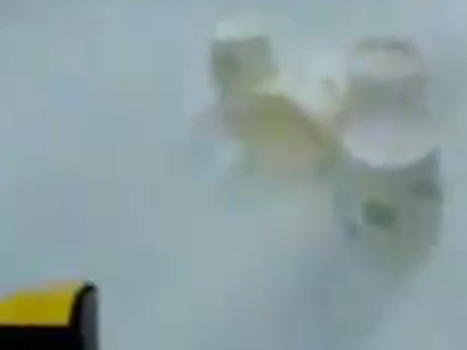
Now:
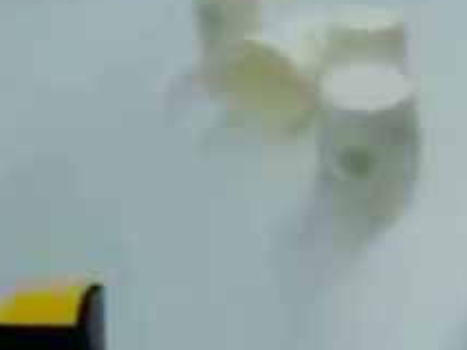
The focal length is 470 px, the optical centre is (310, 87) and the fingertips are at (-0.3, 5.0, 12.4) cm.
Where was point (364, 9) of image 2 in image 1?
[382, 54]
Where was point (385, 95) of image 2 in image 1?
[408, 150]
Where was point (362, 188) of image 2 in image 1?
[386, 239]
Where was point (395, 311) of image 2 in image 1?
out of view
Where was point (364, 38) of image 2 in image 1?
[384, 83]
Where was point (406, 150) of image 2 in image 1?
[430, 202]
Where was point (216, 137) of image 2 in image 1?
[233, 181]
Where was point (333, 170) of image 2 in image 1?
[356, 220]
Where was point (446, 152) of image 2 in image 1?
[466, 196]
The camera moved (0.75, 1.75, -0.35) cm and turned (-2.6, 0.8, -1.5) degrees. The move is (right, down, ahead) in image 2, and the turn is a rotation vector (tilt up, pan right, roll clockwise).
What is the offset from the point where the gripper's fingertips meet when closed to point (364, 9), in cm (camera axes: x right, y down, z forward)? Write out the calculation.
Match in image 1: (382, 54)
Lens distortion: small
Corrected for the turn = (382, 54) rotated by (2.6, -0.8, 1.5) degrees = (377, 34)
Shift in y = 34 - 9 = 25 px
Pixels from centre = 34 - 87 = -53 px
Depth = (focal length * move down - pixels from centre * move ahead) / shift = (470 * 1.75 - (-53) * (-0.35)) / 25 = (822.5 - 18.55) / 25 = 803.95 / 25 = 32.2 cm
Right of the camera = (x - centre x) * depth / focal length = (364 - 310) * 32.2 / 470 = 3.7 cm
Down from the camera = (y - centre y) * depth / focal length = (9 - 87) * 32.2 / 470 = -5.3 cm
Offset = (right, down, depth) - fingertips = (3.7, -5.3, 32.2) - (-0.3, 5.0, 12.4) = (4.0, -10.3, 19.8) cm
Is that point where the fingertips would close? no
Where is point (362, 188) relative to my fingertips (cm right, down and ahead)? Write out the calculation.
Match in image 1: (386, 239)
Lens distortion: too large to triangulate
Estimated depth: about 26.7 cm
Right of the camera = (x - centre x) * depth / focal length = (362 - 310) * 26.7 / 470 = 3.0 cm
Down from the camera = (y - centre y) * depth / focal length = (188 - 87) * 26.7 / 470 = 5.7 cm
Offset = (right, down, depth) - fingertips = (3.0, 5.7, 26.7) - (-0.3, 5.0, 12.4) = (3.3, 0.7, 14.3) cm
Is that point where the fingertips would close? no
